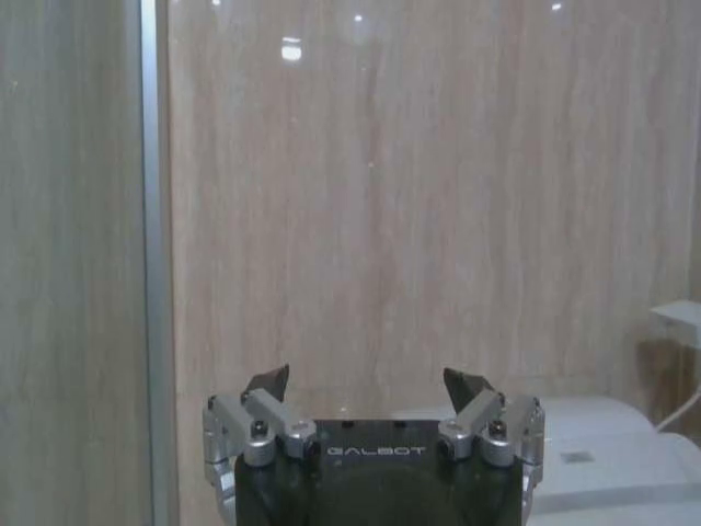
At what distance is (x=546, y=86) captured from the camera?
694 mm

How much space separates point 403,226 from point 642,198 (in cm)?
52.1

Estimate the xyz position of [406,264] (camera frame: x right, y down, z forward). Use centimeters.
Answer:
(10.1, -0.7, 68.1)

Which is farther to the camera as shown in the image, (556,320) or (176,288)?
(556,320)

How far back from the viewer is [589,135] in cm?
71.4

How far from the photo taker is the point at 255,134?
0.629 metres

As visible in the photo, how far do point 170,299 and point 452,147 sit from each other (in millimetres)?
555

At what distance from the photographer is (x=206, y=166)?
622 mm

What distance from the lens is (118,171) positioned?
58.4 centimetres

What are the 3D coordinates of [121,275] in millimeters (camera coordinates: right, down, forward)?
(-383, 7, 578)

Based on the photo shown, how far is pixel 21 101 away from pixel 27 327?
27.9 centimetres

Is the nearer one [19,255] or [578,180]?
[19,255]

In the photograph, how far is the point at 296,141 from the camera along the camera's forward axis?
638 mm

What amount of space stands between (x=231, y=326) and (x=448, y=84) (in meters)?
0.525

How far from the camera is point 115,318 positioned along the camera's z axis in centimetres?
58.8

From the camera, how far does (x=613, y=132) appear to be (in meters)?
0.720

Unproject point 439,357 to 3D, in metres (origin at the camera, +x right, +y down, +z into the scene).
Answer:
(0.169, 0.131, 0.702)

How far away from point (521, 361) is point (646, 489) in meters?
0.298

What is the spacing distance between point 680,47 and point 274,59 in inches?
32.52

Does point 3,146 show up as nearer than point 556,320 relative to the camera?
Yes

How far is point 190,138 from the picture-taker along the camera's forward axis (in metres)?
0.615
